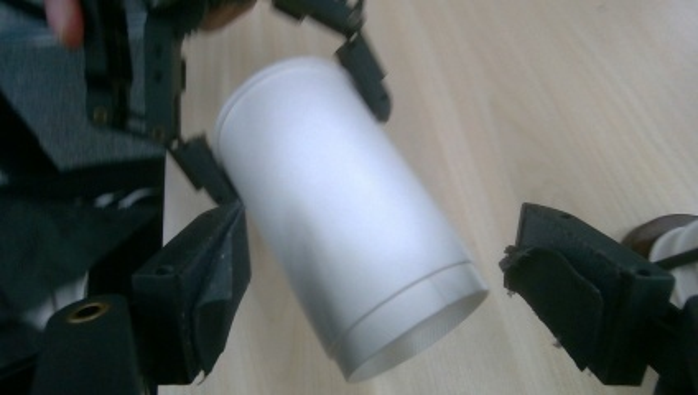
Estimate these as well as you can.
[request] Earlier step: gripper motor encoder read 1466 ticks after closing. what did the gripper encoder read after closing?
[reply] 1466 ticks
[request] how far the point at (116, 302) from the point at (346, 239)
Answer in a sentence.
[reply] The distance of the point at (116, 302) from the point at (346, 239) is about 6.8 centimetres.
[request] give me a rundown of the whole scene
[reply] A white cylindrical object is tilted in the middle of the view, with dark jointed gripper fingers by its upper end and a pair of black jaws in the foreground. Behind it is a light wood-grain surface, with a darker, blurry area on the left. Part of a brown and white item shows at the right edge.
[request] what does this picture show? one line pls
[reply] A plain white cylinder held at a tilt by dark mechanical fingers over a wood-grain surface, seen between two black gripper jaws.
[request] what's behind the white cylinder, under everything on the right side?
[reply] A light wood-grain surface, like a tabletop, is behind it.
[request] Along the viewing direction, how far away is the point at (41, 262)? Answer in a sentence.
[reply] The point at (41, 262) has a depth from the camera of 28.4 centimetres.
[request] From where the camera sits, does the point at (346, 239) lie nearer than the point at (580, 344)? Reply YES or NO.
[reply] NO
